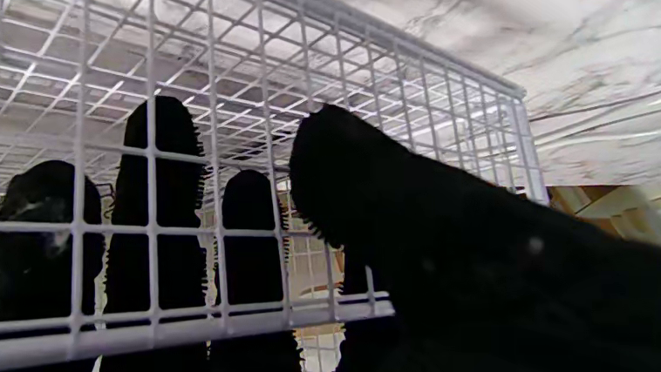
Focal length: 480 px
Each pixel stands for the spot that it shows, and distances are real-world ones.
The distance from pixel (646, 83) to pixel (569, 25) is 12.9cm.
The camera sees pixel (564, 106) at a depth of 34.9cm.
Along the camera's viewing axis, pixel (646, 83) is 32.3cm out.
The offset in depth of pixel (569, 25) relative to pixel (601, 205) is -98.4cm.
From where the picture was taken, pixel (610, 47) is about 26.1cm away.
